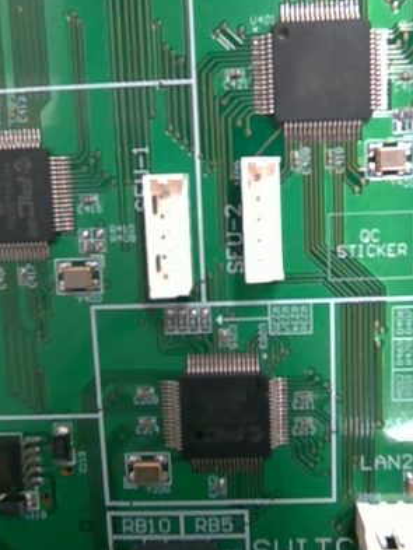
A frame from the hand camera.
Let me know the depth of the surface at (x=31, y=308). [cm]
6.2 centimetres
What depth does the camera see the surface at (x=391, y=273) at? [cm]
5.8 centimetres
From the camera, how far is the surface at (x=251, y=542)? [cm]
6.5 centimetres
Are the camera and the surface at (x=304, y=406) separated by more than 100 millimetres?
no
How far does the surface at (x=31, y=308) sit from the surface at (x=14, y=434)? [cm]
1.5 centimetres
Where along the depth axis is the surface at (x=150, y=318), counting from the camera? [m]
0.061 metres
